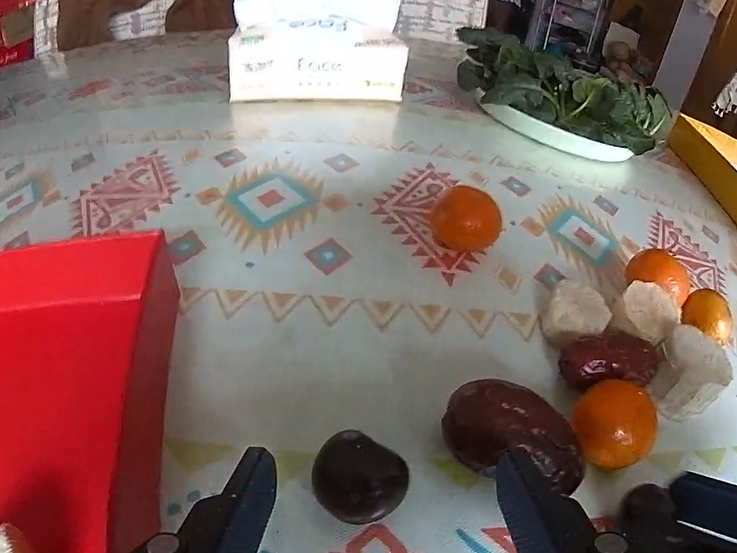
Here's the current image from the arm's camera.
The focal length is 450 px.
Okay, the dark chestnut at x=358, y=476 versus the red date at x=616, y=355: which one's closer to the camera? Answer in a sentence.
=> Weighing the dark chestnut at x=358, y=476 against the red date at x=616, y=355 for camera distance, the nearer is the dark chestnut.
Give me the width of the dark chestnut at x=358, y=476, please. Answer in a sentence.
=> To fit around the dark chestnut at x=358, y=476, the fingers should spread 0.027 metres.
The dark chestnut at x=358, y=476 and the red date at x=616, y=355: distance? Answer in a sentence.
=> The straight-line distance between the dark chestnut at x=358, y=476 and the red date at x=616, y=355 is 0.109 metres.
